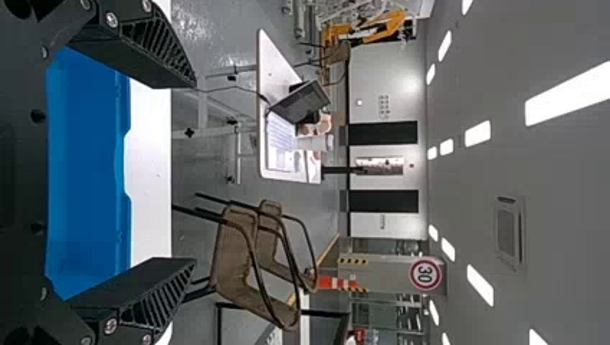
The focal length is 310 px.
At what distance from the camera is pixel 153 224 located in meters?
0.545

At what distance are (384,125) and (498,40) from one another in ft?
15.189

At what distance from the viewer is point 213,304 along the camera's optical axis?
2174 mm

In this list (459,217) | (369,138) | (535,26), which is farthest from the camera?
(369,138)

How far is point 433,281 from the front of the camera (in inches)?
181.80

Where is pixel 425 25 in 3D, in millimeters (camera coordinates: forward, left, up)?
(8013, -2973, 3773)

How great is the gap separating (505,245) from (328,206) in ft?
13.047

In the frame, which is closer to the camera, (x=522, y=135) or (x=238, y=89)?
(x=238, y=89)

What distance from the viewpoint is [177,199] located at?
71.37 inches

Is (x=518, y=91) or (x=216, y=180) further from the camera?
(x=518, y=91)

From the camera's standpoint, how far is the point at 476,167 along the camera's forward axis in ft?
16.975

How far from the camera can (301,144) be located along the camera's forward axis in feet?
5.672

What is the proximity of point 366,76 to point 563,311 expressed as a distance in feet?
22.894

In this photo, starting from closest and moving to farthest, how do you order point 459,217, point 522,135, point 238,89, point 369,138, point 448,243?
point 238,89
point 522,135
point 459,217
point 448,243
point 369,138

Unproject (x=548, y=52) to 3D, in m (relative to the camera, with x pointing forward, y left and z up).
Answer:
(2.990, -2.307, 1.147)

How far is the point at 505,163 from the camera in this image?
159.03 inches

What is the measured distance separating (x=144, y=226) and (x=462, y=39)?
21.994ft

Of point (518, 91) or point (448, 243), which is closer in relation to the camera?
point (518, 91)

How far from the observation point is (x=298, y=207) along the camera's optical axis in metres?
4.628

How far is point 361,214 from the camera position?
32.023ft

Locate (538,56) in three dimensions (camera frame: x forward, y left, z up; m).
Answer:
(3.174, -2.347, 1.174)

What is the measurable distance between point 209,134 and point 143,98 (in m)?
0.852

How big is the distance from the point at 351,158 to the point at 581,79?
22.586ft
